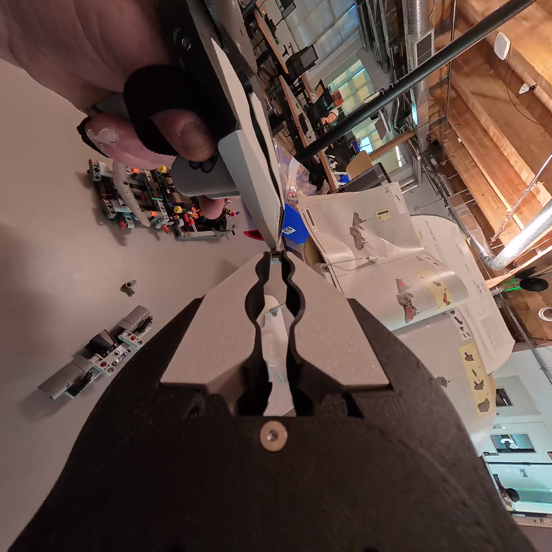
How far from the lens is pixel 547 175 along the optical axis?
11.115 feet

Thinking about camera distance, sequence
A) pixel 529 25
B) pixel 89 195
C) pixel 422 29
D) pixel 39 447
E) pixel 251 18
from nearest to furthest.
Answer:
pixel 39 447
pixel 89 195
pixel 529 25
pixel 251 18
pixel 422 29

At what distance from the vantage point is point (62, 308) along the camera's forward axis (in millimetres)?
218

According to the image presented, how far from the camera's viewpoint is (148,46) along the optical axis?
109mm

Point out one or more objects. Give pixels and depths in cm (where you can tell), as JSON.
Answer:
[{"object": "dark connector", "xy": [129, 287], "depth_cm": 26.7}, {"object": "grey subassembly", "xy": [95, 358], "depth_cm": 20.5}, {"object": "multicoloured lego chassis", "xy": [143, 197]}, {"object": "small grey connector", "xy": [274, 258]}]

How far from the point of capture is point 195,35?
95 millimetres

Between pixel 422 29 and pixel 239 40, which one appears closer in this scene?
pixel 239 40

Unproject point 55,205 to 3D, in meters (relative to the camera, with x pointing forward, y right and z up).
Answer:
(0.243, -0.232, 0.073)

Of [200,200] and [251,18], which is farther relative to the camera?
[251,18]

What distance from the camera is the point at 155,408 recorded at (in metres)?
0.058

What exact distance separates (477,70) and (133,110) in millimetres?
6460

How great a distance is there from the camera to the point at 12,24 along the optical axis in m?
0.117

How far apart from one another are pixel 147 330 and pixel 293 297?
21.2 cm

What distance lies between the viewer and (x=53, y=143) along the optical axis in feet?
0.865

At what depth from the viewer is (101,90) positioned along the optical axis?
14.2cm

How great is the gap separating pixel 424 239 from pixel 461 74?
20.212 feet

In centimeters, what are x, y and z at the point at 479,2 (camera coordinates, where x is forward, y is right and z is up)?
(312.2, 274.2, 368.7)

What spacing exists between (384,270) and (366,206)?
0.386ft
